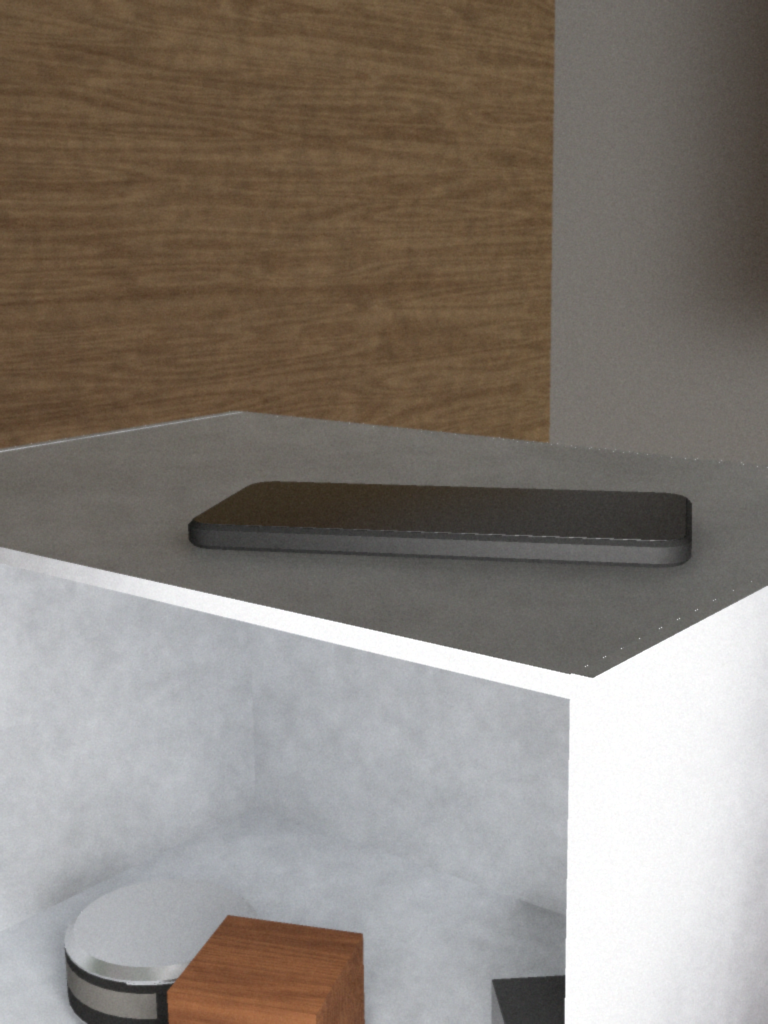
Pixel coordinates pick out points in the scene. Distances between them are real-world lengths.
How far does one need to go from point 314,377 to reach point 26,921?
4215 mm

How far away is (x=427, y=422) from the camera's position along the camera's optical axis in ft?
17.397

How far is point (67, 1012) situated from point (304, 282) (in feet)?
13.998

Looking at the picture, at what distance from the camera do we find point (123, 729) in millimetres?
699

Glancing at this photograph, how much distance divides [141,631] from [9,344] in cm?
339.5

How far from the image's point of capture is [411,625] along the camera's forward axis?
1.122 feet

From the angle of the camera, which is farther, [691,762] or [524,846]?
[524,846]

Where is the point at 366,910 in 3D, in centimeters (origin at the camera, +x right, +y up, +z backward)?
(-0.9, -19.9, -66.8)

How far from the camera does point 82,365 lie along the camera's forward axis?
409.9 cm

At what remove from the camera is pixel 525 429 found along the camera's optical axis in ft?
18.951

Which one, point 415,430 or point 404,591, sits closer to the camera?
point 404,591

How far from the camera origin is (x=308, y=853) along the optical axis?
0.729 m

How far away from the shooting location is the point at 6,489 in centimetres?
52.9

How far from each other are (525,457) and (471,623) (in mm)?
251

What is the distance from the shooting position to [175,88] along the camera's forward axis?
4.212 m

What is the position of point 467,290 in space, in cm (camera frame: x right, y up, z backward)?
(33.6, 89.1, -537.2)

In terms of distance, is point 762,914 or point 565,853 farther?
point 565,853
